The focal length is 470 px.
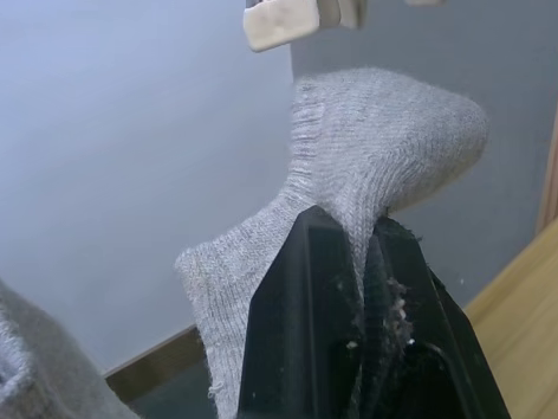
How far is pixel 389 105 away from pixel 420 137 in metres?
0.02

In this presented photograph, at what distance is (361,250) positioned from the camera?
80 mm

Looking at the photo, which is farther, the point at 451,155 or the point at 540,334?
the point at 540,334

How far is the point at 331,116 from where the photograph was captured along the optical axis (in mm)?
115

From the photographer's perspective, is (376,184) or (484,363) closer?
(484,363)

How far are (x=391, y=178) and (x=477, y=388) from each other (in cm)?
4.5

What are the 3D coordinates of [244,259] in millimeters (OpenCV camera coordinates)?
(-8, 12, 115)

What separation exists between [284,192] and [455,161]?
41 mm

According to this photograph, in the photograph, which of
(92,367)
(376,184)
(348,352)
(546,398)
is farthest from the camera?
(546,398)

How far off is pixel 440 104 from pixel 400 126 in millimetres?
15

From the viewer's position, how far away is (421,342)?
62 mm

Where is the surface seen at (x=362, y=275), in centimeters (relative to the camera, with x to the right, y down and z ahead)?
(1.4, 1.1, 7.7)

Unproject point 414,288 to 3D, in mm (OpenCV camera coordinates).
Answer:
(21, 12, 70)

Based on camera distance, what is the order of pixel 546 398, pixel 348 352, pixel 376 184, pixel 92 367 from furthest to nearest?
pixel 546 398, pixel 92 367, pixel 376 184, pixel 348 352

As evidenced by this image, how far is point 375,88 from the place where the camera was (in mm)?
118

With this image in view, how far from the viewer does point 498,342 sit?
0.26m

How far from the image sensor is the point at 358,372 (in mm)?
63

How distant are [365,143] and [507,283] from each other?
23.7 centimetres

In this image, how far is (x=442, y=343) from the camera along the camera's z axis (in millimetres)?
62

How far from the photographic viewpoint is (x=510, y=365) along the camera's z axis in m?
0.24

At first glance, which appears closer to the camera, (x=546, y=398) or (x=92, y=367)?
(x=92, y=367)

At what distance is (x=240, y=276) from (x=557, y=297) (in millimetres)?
240

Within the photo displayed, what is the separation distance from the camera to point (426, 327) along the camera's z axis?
6.4cm
